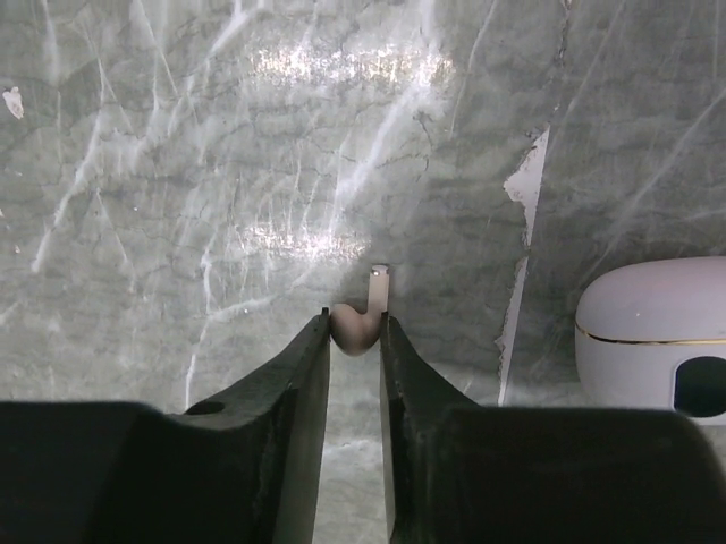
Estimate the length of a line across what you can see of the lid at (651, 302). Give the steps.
Real size ≈ 2.0 cm
Endpoints: (650, 262), (652, 340)
Apparent size = √((652 − 650)² + (340 − 262)²) = 78 px
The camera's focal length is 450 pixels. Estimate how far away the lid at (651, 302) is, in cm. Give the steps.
Distance = focal length × real size ÷ apparent size = 450 × 2.0 ÷ 78 = 11.5 cm
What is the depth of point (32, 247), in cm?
18.1
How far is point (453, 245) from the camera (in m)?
0.136
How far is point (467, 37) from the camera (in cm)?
11.4
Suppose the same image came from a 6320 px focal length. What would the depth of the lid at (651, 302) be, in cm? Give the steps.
Distance = focal length × real size ÷ apparent size = 6320 × 2.0 ÷ 78 = 162.1 cm
